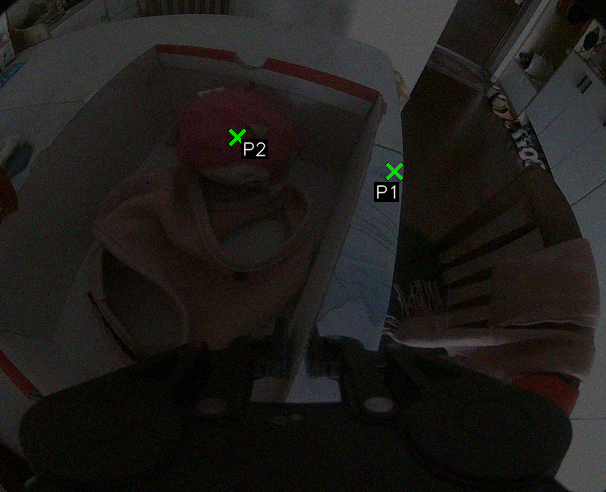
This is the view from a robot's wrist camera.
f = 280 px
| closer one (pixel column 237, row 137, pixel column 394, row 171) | Pixel column 237, row 137 |
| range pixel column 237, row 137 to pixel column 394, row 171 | 0.186m |
